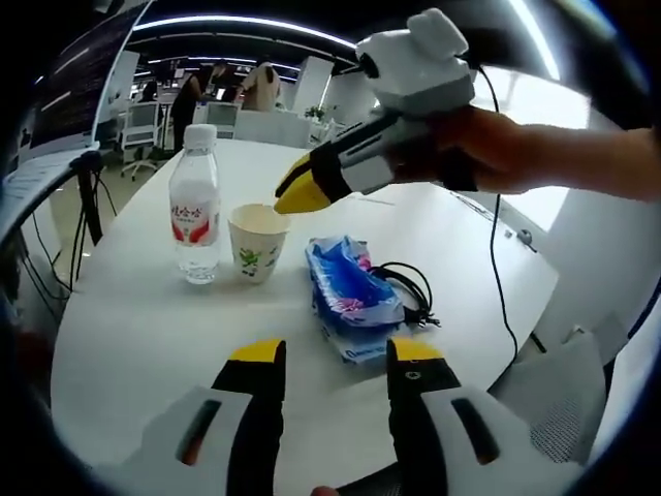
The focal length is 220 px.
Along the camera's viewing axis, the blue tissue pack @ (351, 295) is 24.8 centimeters out.
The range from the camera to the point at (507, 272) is 58.0 centimeters.
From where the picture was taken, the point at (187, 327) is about 17.5 centimeters away.
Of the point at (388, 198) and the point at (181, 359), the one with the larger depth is the point at (388, 198).
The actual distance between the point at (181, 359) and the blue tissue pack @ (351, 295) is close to 20.0 centimeters.
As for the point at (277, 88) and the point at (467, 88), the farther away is the point at (277, 88).
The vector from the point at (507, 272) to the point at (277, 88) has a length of 286.1 centimeters.
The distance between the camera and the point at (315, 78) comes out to 461.8 centimeters.
